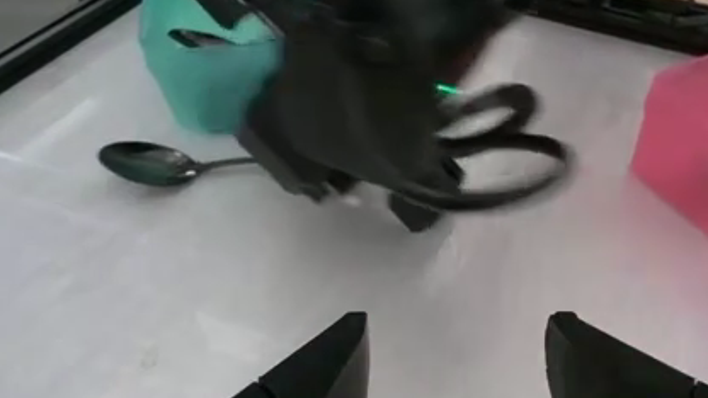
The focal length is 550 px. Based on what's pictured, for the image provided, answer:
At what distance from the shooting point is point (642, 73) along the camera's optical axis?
0.461 meters

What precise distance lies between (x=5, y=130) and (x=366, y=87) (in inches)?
12.75

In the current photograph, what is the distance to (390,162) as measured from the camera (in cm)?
18.7

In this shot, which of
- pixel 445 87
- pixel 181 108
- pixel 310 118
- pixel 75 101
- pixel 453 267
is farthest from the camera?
pixel 75 101

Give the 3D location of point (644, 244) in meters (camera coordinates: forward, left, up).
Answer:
(0.325, -0.180, -0.028)

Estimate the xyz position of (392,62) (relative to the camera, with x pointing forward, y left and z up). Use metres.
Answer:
(0.168, -0.012, 0.041)

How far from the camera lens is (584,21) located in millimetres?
506

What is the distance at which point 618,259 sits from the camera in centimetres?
31.7

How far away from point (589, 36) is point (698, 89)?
16.1 centimetres

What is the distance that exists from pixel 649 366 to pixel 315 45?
0.139m

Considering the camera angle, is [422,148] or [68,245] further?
[68,245]

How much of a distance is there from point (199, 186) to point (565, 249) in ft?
0.758

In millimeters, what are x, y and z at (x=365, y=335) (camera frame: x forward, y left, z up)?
(94, -2, -24)

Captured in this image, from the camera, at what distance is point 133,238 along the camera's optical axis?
1.078 ft

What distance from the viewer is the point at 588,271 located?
1.018 ft

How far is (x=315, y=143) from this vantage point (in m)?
0.206

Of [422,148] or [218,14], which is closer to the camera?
[422,148]

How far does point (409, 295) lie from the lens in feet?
0.983

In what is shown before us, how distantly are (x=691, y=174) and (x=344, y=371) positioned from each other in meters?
0.328

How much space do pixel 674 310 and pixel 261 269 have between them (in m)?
0.234

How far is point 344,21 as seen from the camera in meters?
0.169

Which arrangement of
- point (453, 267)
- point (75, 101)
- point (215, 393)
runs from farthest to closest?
point (75, 101), point (453, 267), point (215, 393)

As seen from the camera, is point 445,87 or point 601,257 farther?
point 601,257
